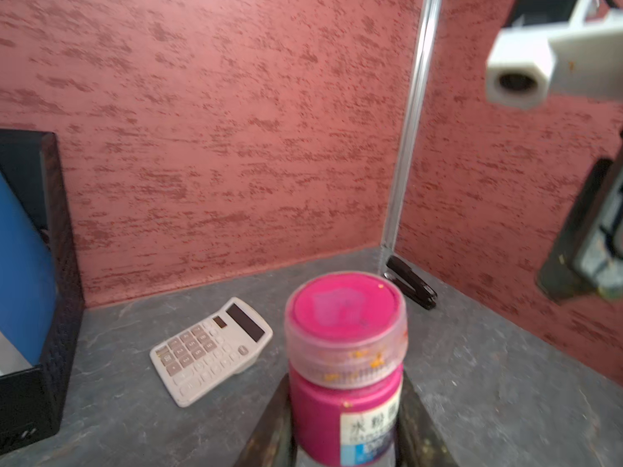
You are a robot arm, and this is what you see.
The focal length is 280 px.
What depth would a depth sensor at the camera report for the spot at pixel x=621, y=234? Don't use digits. Eight centimetres
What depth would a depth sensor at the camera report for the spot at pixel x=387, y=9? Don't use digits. Sixty-seven centimetres
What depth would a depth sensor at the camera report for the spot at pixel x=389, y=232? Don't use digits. Ninety-three centimetres
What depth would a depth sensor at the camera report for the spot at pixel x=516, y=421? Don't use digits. Thirty-eight centimetres
